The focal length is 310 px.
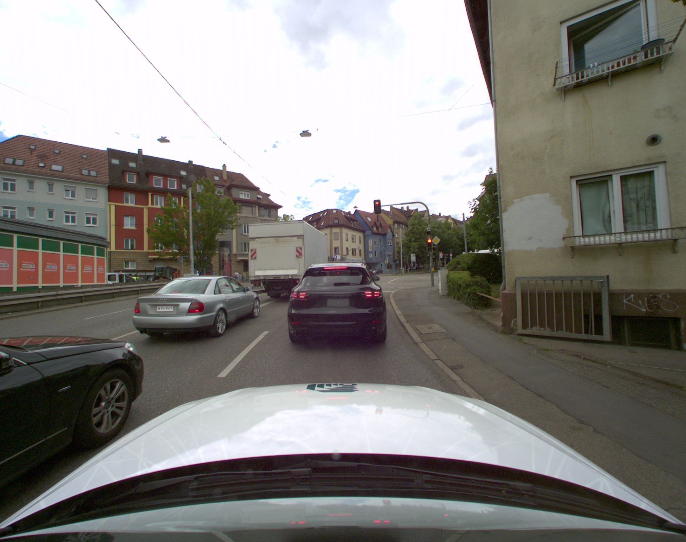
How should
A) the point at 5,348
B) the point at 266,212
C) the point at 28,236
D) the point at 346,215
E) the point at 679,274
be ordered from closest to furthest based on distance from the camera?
the point at 5,348 → the point at 679,274 → the point at 28,236 → the point at 266,212 → the point at 346,215

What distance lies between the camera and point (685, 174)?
5.23m

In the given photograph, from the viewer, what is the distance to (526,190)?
6.34 metres

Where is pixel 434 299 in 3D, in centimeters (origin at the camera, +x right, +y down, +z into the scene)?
(347, 106, 1209)

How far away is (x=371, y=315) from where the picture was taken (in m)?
5.72

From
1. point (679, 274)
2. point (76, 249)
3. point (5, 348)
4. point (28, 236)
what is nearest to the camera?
point (5, 348)

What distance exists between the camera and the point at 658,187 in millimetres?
5412

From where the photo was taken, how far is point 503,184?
6.57 metres

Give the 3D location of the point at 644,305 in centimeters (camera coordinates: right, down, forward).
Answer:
(495, 56, 535)

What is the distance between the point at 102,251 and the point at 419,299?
1872 centimetres

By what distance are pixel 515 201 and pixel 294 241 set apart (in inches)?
349

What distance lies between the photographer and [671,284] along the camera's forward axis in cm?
529

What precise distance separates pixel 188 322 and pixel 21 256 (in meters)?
13.0

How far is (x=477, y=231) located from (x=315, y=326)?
1446 cm

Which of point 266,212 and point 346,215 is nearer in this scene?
point 266,212

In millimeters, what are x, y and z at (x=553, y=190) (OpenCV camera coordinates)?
(4032, -1529, 6116)

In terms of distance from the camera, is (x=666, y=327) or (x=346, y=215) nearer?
(x=666, y=327)

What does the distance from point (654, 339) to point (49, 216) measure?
53871mm

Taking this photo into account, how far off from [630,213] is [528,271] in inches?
71.1

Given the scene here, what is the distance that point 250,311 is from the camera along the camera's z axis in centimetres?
900

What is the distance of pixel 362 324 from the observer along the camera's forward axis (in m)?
5.64

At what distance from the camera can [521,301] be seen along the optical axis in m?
6.26

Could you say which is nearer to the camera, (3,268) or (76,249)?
(3,268)
